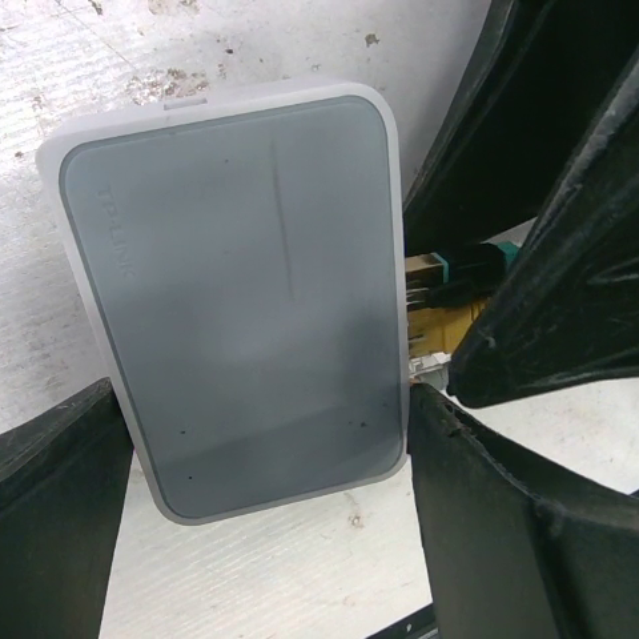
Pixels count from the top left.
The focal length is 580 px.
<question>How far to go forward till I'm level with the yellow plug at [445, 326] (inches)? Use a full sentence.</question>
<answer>In the pointing direction, the distance still to close between the jaws and the yellow plug at [445, 326] is 0.4 inches.</answer>
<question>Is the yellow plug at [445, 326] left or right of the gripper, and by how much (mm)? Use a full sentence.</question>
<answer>To be in line with the yellow plug at [445, 326], the fingertips should slide 45 millimeters to the right.</answer>
